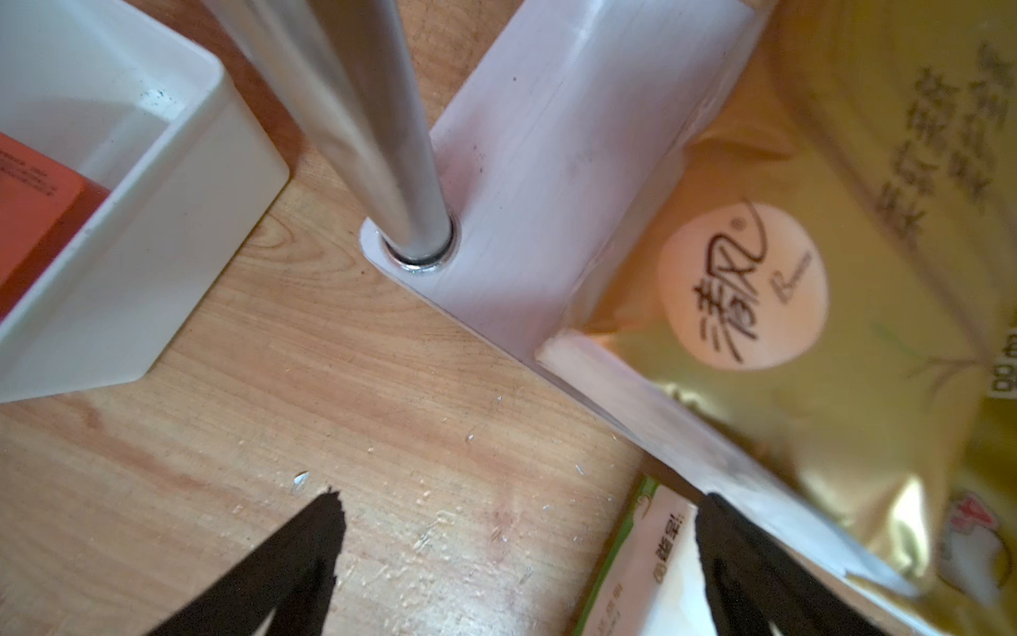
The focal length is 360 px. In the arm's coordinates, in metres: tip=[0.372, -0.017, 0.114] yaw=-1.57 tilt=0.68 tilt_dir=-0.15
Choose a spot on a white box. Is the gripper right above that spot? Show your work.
White box: pixel (118, 98)
Going straight down, the gripper lands at: (492, 448)
Offset right in the image ≈ -0.203 m
Offset up in the image ≈ 0.173 m
Image right, in the arm's axes = (cos(yaw), sin(yaw)) = (cos(-1.57), sin(-1.57)) = (0.001, -1.000)
Image up, in the arm's axes = (-sin(yaw), cos(yaw)) = (1.000, 0.001)
Move = offset right * image right + offset up * image up = -0.203 * (0.001, -1.000) + 0.173 * (1.000, 0.001) = (0.173, 0.203) m
Target = tip + move = (0.372, -0.017) + (0.173, 0.203) = (0.545, 0.186) m
Distance to move = sqrt(0.173^2 + 0.203^2) = 0.267 m
Lined up (within 0.02 m)? 0.267 >= 0.02, so no
